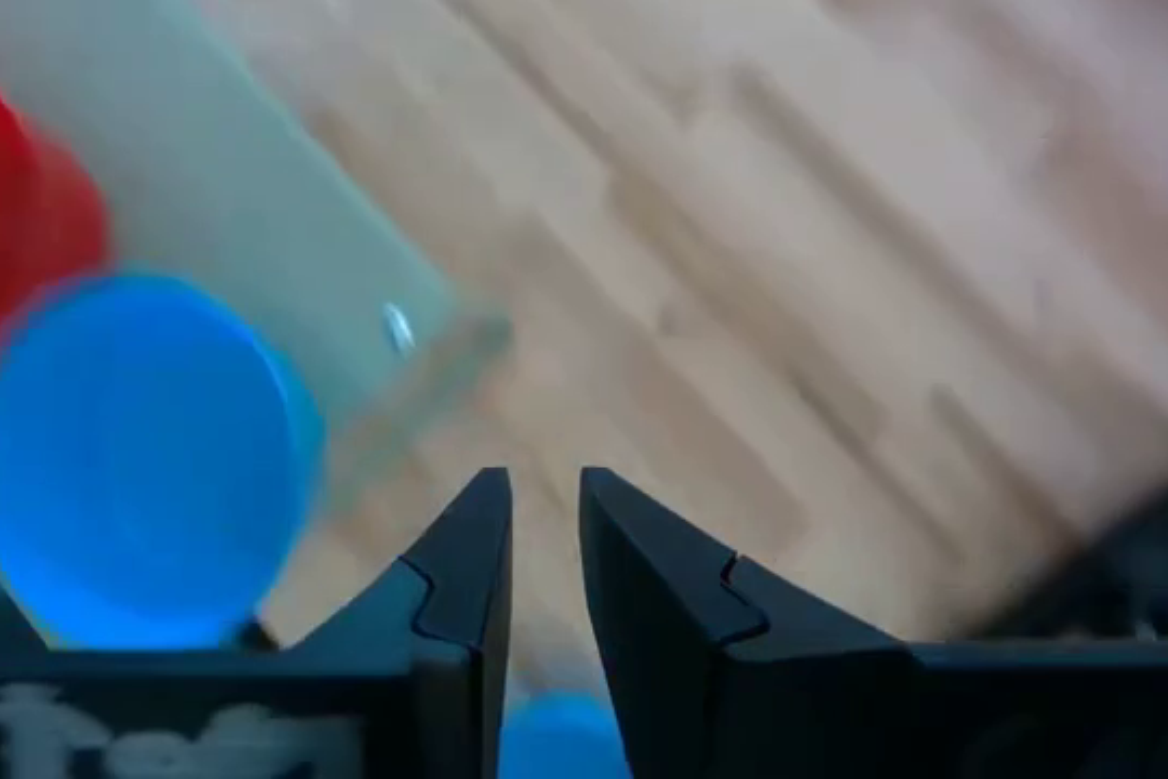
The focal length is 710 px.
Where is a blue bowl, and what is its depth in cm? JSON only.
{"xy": [141, 457], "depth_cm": 26.1}
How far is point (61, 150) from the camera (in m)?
0.26
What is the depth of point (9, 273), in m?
0.28
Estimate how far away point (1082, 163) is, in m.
0.33
